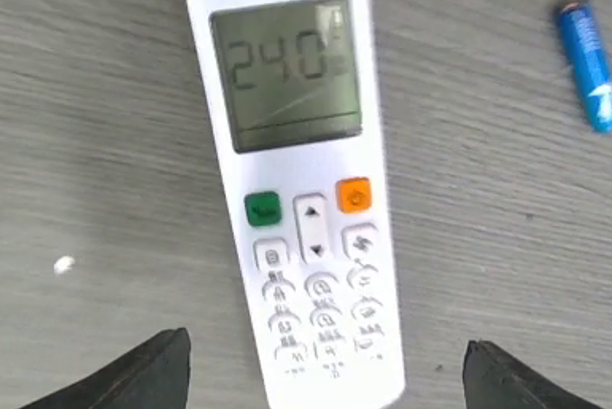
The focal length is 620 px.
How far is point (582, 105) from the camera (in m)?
0.21
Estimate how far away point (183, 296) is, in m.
0.20
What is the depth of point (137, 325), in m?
0.20
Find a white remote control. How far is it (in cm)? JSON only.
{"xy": [278, 2], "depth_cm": 15.4}
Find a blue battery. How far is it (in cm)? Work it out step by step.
Position in the image: (576, 21)
Endpoints: (570, 4), (611, 131)
Apparent span = sqrt((611 - 570)^2 + (131 - 4)^2) = 133 px
Actual span ≈ 4.3 cm
Distance = focal length * actual span / apparent span = 620 * 4.3 / 133 = 20.0 cm
